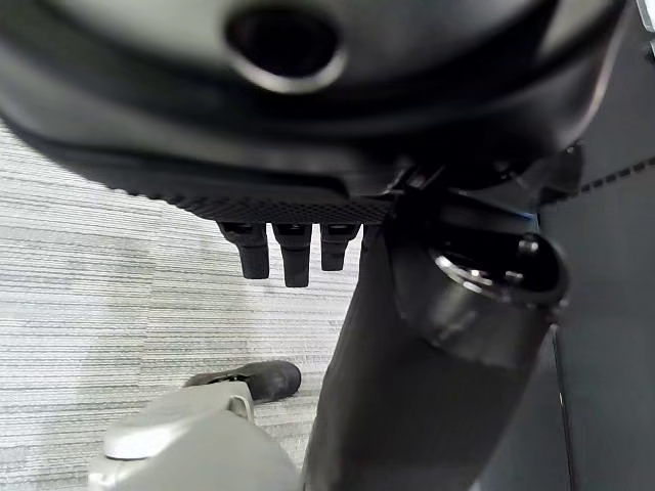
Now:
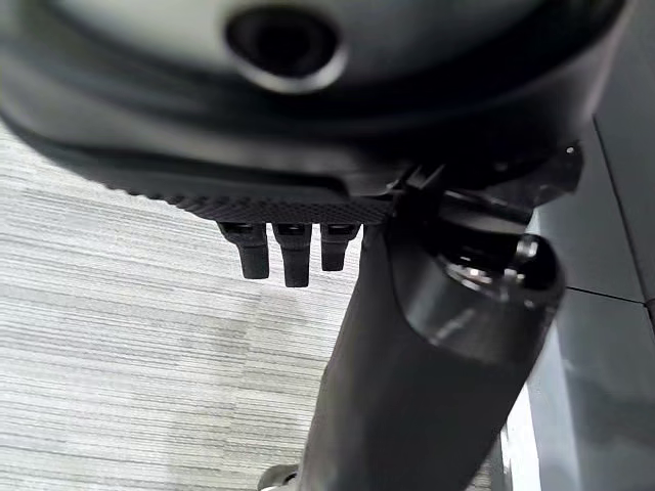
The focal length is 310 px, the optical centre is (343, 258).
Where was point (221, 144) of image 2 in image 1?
on the gripper
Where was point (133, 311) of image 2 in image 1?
[20, 244]
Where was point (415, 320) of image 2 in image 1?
moved
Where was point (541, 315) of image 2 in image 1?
on the gripper
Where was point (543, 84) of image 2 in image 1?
on the gripper
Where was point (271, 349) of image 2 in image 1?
[192, 274]
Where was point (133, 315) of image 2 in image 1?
[20, 248]
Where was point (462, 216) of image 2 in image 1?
on the gripper
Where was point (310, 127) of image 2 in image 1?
on the gripper
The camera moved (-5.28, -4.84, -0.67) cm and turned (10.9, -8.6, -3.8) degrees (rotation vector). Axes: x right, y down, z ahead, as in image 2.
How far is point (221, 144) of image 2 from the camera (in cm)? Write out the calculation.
In image 1: it moves with the camera, so can't triangulate
Depth by eye ≈ 6.1 cm
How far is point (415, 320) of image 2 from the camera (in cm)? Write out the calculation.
In image 1: it moved, so can't triangulate
Depth by eye ≈ 7.6 cm
